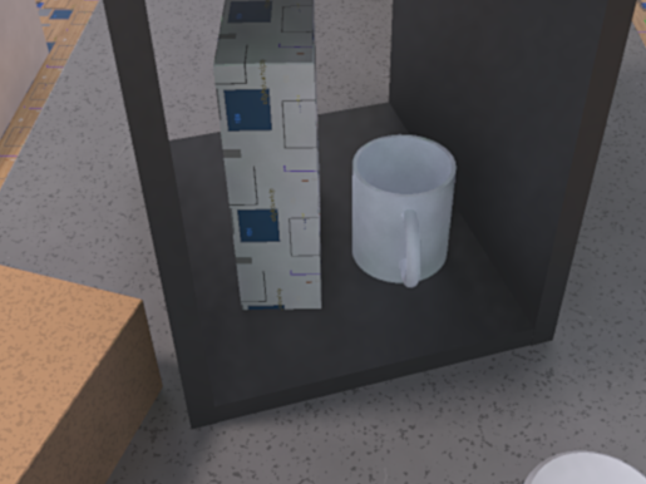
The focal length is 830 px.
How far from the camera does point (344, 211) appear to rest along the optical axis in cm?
68.6

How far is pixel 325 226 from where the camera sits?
0.67 metres

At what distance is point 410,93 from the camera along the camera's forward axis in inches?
29.07

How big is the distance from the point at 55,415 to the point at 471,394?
0.27m

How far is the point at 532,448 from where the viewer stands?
1.757 ft

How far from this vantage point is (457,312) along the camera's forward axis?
1.967 feet

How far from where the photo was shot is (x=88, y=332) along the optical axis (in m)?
0.50

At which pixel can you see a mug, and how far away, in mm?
[402, 212], 577 mm

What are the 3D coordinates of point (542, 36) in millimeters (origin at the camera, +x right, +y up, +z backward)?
(130, 122, -490)

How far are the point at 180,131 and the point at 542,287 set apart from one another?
403 mm

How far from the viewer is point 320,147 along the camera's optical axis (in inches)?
29.63

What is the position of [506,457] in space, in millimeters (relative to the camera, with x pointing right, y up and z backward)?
(117, -137, -531)

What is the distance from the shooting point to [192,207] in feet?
2.27
